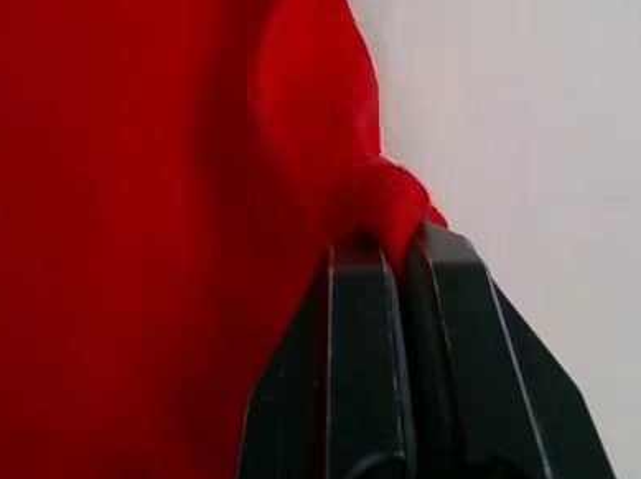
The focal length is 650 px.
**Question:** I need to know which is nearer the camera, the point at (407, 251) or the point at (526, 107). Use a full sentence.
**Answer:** Looking at the point at (407, 251) and the point at (526, 107), the camera sits closer to the point at (407, 251).

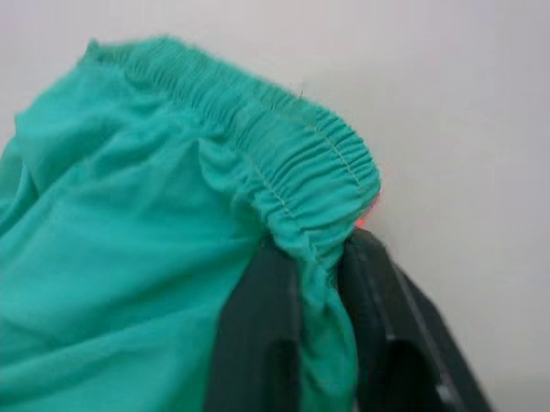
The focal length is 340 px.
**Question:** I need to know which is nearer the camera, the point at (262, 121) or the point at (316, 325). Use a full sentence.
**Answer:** Looking at the point at (262, 121) and the point at (316, 325), the camera sits closer to the point at (316, 325).

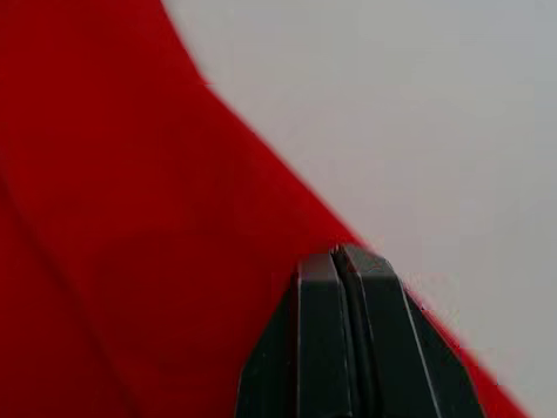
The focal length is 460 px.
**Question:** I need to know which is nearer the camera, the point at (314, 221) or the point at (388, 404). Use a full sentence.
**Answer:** Looking at the point at (314, 221) and the point at (388, 404), the camera sits closer to the point at (388, 404).

